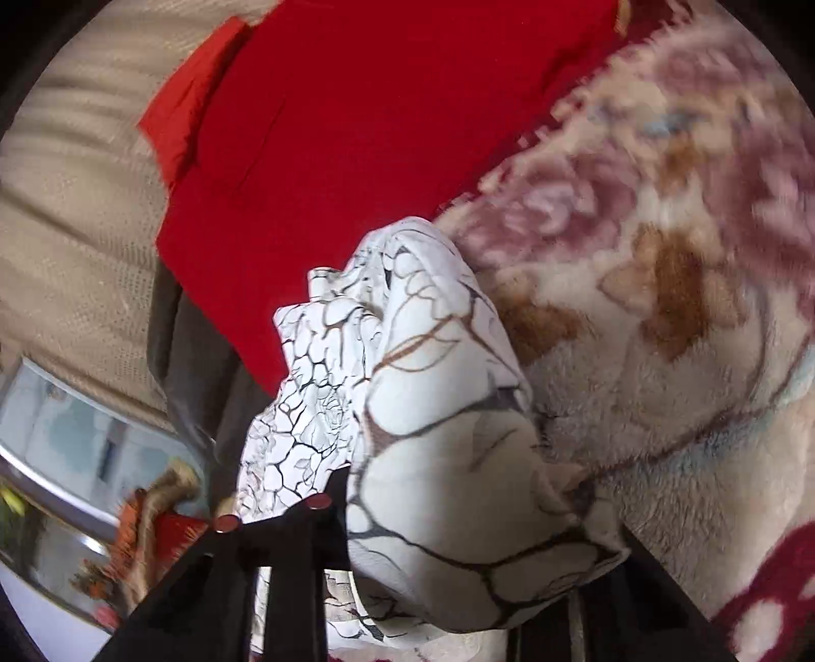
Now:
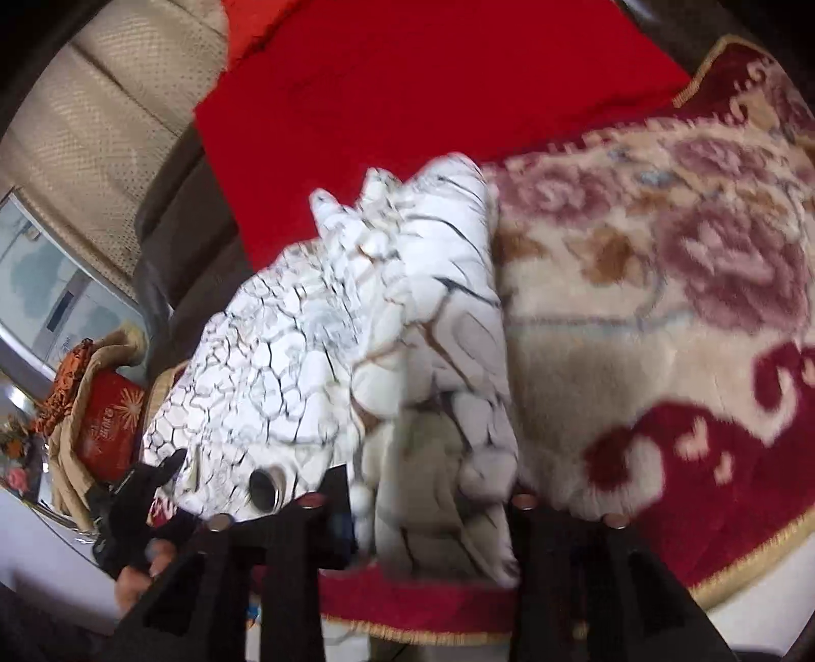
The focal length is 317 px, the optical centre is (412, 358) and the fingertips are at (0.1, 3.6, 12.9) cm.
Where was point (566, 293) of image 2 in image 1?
[630, 395]
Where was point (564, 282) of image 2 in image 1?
[620, 372]
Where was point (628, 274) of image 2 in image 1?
[713, 311]
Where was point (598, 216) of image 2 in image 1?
[625, 215]
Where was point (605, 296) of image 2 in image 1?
[693, 375]
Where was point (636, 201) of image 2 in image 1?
[662, 169]
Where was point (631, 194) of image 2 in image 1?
[650, 161]
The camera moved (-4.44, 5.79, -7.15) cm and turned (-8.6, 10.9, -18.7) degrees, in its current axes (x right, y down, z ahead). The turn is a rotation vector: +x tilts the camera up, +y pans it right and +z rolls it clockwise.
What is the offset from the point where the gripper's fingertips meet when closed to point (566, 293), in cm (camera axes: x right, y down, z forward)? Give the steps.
Same point in image 1: (630, 395)
Lens distortion: too large to triangulate
Estimated depth ≈ 17.7 cm
Right of the camera ≈ 9.5 cm
Down from the camera ≈ -4.0 cm
Offset = (right, down, depth) - fingertips = (9.5, -4.0, 17.7) - (0.1, 3.6, 12.9) = (9.4, -7.6, 4.8) cm
Would closing now pinch that exact spot? no
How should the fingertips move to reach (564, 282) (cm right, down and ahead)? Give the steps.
Same point in image 1: (620, 372)
Lens distortion: too large to triangulate
Estimated depth ≈ 18.2 cm
Right of the camera ≈ 9.7 cm
Down from the camera ≈ -4.8 cm
Offset = (right, down, depth) - fingertips = (9.7, -4.8, 18.2) - (0.1, 3.6, 12.9) = (9.6, -8.4, 5.3) cm
Would closing now pinch that exact spot? no
